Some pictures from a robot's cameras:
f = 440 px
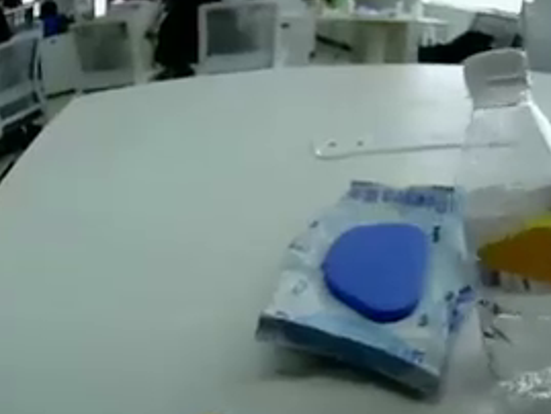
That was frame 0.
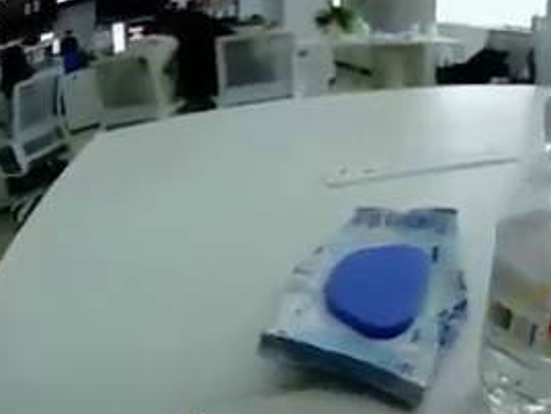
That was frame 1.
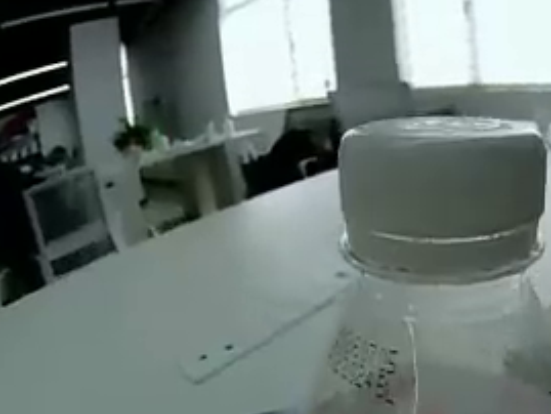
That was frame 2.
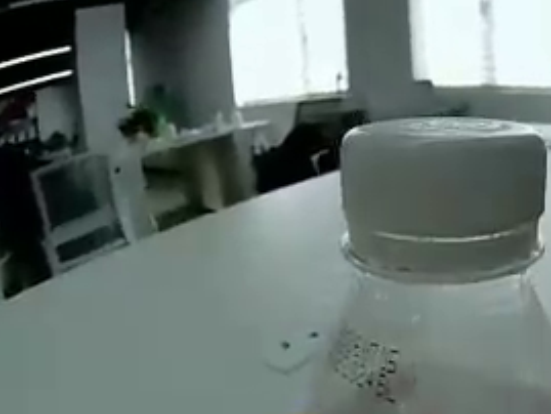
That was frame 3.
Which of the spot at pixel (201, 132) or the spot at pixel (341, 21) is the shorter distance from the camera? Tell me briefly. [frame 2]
It looks like the spot at pixel (341, 21) is nearer.

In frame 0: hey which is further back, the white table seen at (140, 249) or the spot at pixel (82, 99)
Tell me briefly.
The spot at pixel (82, 99).

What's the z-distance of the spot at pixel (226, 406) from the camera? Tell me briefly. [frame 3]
Somewhere near 36.6 centimetres.

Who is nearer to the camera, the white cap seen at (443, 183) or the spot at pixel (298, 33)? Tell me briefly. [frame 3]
Pretty sure it's the white cap seen at (443, 183).

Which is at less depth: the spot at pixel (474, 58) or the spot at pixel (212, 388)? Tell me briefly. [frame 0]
Should be the spot at pixel (474, 58).

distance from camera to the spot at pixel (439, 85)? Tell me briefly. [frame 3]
Roughly 274.0 centimetres from the viewpoint.

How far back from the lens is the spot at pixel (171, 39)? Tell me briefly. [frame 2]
Around 553.3 centimetres.

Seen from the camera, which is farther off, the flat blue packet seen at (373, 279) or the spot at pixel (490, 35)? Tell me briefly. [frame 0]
The more distant is the spot at pixel (490, 35).

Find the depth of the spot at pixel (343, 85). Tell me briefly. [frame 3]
Estimated at 342.9 centimetres.

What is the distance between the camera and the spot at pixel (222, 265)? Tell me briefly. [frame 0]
It's about 33.5 centimetres away.

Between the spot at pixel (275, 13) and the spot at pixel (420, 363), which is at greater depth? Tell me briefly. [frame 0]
The spot at pixel (275, 13) is further.

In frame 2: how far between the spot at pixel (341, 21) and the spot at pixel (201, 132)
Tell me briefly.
It comes to 264.7 centimetres.

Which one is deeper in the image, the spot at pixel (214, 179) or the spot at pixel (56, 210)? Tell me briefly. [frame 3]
The spot at pixel (214, 179), by depth.

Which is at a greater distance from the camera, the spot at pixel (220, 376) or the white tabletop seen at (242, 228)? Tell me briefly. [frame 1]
The white tabletop seen at (242, 228).

